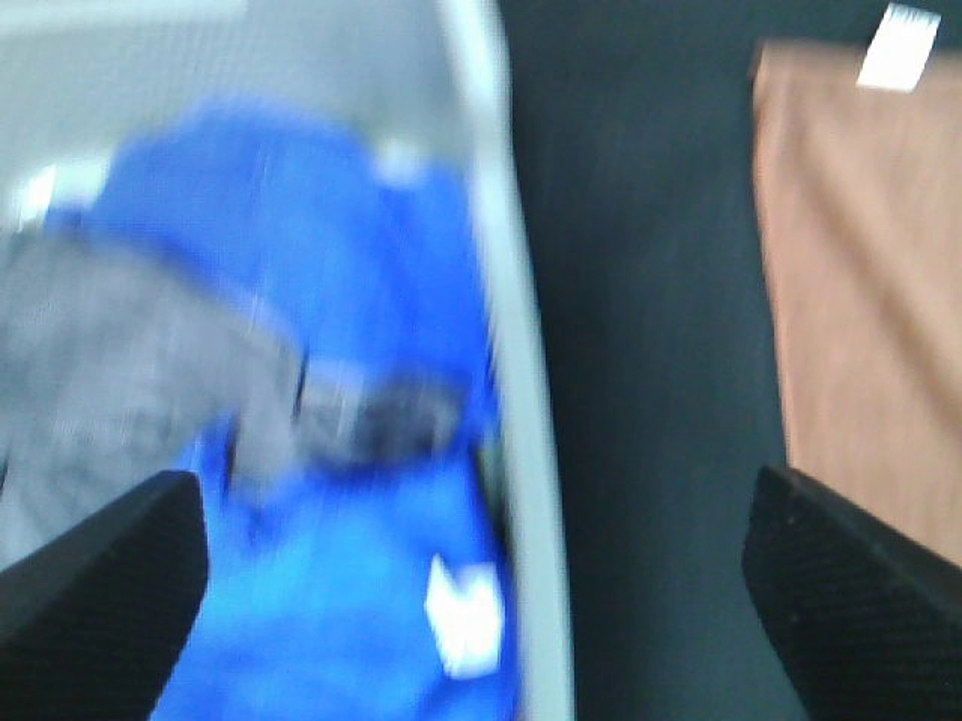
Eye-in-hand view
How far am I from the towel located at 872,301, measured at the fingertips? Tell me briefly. It's 31.7 centimetres.
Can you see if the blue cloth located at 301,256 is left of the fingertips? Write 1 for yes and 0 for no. 1
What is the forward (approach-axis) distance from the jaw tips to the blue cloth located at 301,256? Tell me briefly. Roughly 18.7 centimetres.
